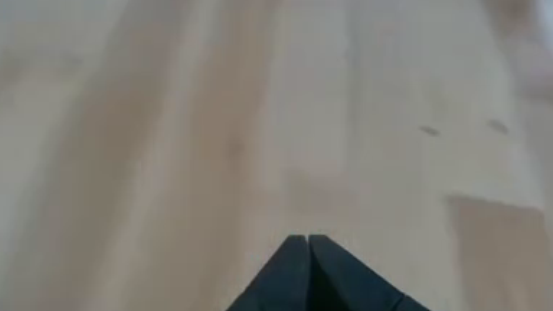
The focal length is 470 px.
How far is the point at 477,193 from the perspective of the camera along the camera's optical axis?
0.21 m

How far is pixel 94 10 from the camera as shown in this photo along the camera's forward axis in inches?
9.93

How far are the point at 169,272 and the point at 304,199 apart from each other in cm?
6.3

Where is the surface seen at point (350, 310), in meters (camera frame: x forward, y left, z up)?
(0.070, -0.011, -0.023)

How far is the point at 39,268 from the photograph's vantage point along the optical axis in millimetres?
161

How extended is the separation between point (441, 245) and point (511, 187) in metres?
0.05

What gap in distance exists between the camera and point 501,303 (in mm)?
180

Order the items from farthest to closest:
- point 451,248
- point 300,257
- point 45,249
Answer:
point 451,248, point 45,249, point 300,257

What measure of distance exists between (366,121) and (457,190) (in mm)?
53

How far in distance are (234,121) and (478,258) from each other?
0.398 ft

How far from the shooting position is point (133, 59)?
233 mm

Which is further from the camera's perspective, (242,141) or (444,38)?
(444,38)

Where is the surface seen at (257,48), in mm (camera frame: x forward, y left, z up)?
(253, 10, 57)

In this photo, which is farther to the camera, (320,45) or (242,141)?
(320,45)

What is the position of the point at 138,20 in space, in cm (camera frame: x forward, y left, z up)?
(25.3, 7.4, 7.3)

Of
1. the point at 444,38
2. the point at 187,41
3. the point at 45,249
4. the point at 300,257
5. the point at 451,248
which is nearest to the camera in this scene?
the point at 300,257

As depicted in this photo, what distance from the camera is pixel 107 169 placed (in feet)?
0.63

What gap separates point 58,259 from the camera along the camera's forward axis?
16.4 centimetres

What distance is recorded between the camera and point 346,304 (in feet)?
0.23

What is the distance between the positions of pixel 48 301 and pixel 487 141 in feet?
0.68

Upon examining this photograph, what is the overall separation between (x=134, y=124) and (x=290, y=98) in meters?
0.08

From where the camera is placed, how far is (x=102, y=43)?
0.24 m
